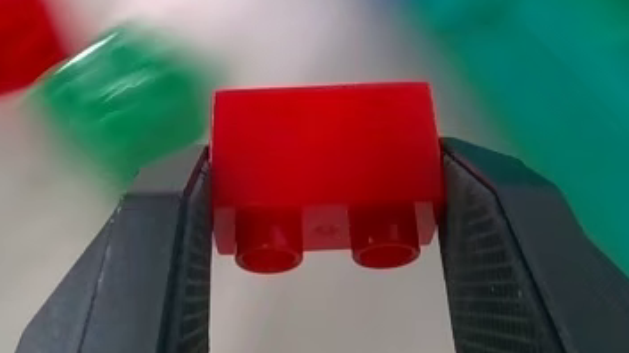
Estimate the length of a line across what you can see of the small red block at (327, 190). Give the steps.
Real size ≈ 2.4 cm
Edges: (323, 86), (330, 250)
Size in the image = √((330 - 323)² + (250 - 86)²) = 164 px
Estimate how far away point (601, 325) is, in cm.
6.0
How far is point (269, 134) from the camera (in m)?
0.096
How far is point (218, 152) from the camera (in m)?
0.096
